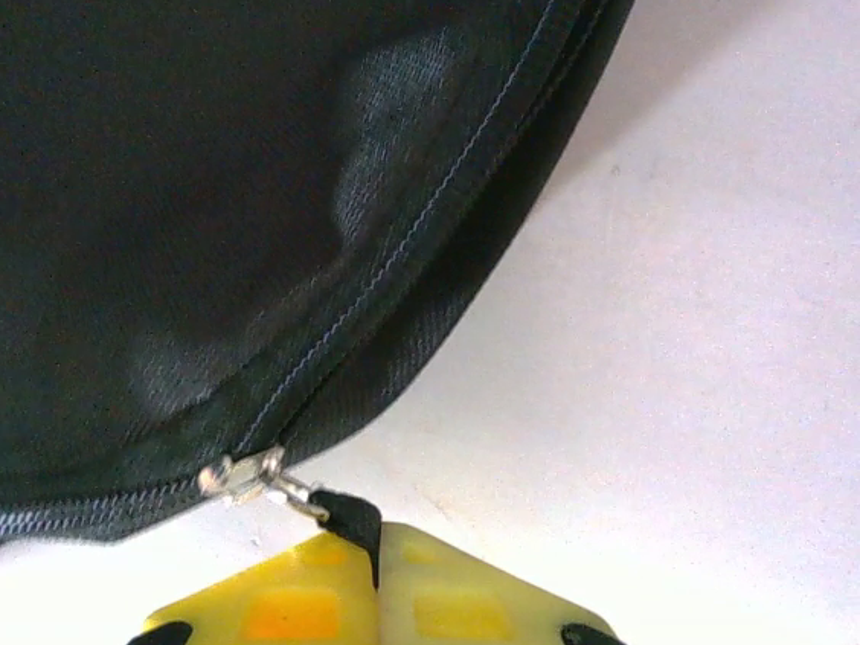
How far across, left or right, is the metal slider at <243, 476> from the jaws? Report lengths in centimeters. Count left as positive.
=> +2.5
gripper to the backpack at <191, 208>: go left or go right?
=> left
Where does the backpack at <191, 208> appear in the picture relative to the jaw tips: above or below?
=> Above
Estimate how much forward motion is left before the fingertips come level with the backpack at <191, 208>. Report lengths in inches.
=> 3.3
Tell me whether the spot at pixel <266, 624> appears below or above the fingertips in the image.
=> Below
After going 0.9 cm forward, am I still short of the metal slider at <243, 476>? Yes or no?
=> Yes
